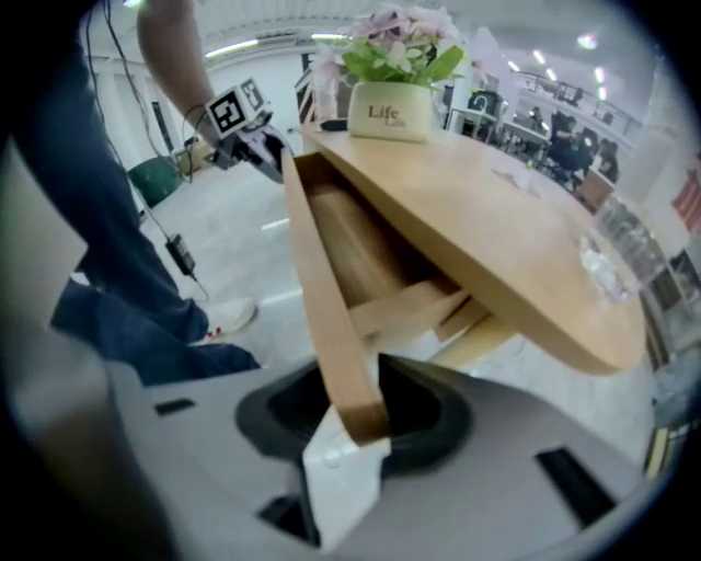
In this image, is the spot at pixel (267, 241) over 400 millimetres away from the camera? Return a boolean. True
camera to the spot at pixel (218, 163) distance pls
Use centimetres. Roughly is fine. Somewhere near 23 centimetres.
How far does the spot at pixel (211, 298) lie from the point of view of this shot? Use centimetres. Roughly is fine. The depth is 59 centimetres.
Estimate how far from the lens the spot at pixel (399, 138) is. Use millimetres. Depth: 183 millimetres.
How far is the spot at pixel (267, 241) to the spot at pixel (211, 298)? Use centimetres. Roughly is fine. Best guess: 37 centimetres.
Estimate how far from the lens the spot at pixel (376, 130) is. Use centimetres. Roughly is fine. About 18 centimetres.
